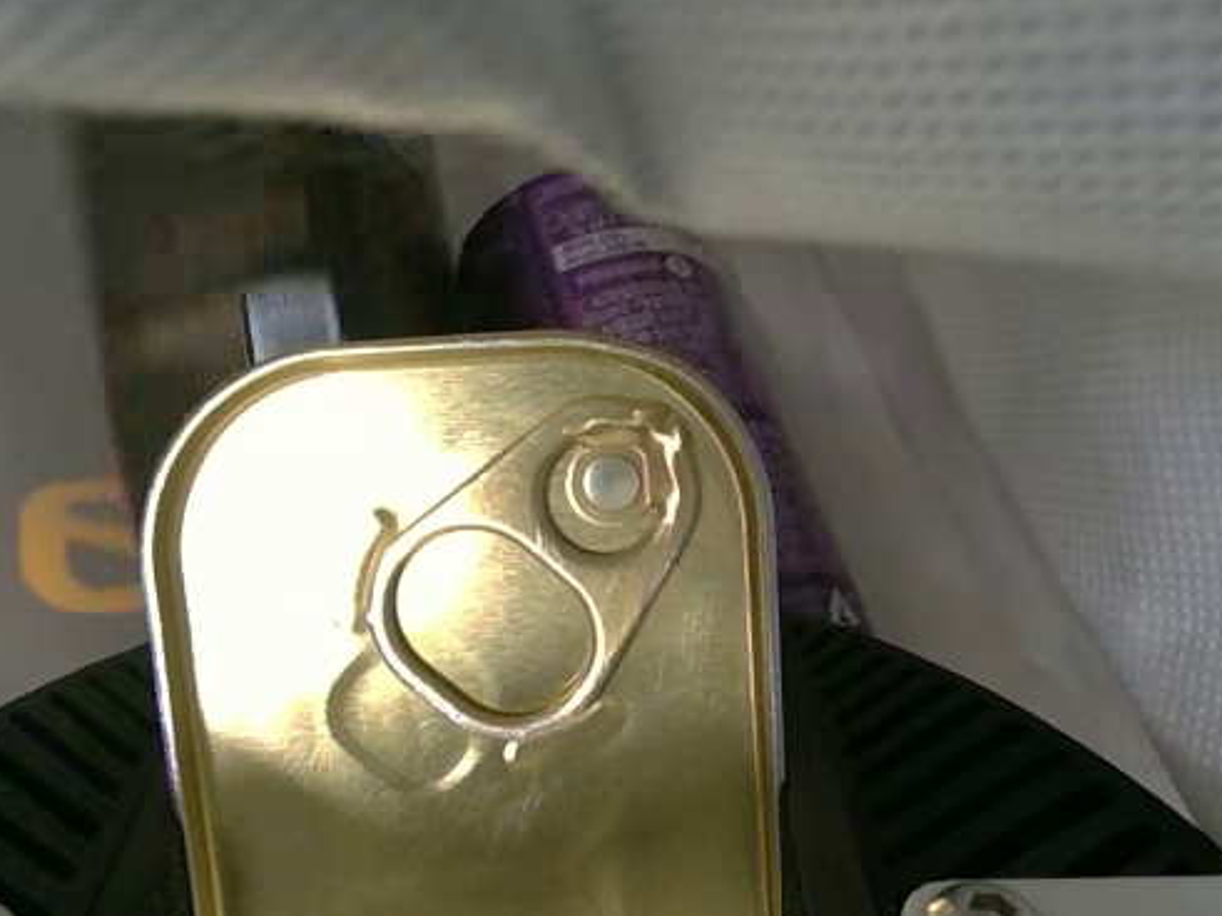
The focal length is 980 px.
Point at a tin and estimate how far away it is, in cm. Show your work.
Position in the image: (496, 800)
Edge pixels: (176, 770), (777, 747)
Size in the image = √((777 − 176)² + (770 − 747)²) = 601 px
True size ≈ 5.3 cm
Distance from the camera = focal length × true size ÷ size in the image = 980 × 5.3 ÷ 601 = 8.6 cm
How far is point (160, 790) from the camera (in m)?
0.087
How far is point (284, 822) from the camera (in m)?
0.086
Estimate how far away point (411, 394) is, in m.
0.084
